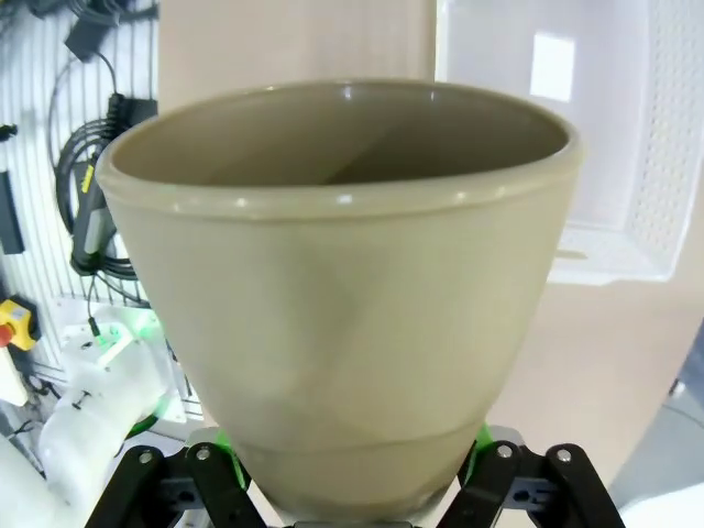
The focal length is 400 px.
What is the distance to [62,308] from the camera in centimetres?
58.9

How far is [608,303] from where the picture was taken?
0.341 metres

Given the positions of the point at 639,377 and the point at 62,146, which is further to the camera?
the point at 62,146

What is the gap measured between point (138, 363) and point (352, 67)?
53.2 centimetres

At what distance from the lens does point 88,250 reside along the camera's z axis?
475 millimetres

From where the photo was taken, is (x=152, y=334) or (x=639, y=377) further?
(x=152, y=334)

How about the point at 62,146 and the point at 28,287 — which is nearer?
the point at 62,146

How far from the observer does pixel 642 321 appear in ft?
1.134

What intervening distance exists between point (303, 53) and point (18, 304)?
2.471 feet

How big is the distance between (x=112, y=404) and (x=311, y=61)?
1.688 feet

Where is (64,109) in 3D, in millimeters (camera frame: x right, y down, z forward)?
(-412, -242, 428)

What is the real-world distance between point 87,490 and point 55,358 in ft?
1.200

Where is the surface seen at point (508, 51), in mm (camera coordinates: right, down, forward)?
(119, -174, 255)

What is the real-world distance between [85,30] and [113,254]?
0.332 m

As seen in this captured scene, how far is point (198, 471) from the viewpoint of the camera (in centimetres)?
8.6

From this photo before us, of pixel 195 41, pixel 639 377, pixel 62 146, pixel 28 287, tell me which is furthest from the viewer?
pixel 28 287

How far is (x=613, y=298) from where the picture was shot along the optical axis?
33.8 cm

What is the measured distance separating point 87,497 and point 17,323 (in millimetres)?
370

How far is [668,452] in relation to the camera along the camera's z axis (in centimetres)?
151.7

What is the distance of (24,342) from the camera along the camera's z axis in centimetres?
58.1

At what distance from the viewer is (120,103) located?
401 mm

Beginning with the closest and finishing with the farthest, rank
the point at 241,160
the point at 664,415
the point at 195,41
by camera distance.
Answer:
the point at 241,160 → the point at 195,41 → the point at 664,415

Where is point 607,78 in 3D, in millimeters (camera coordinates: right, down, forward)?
(210, -165, 252)
